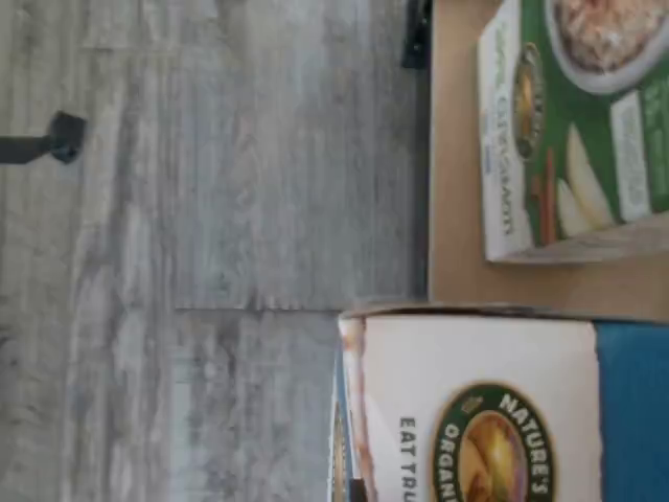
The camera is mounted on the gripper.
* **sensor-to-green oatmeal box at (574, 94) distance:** 22.7 centimeters
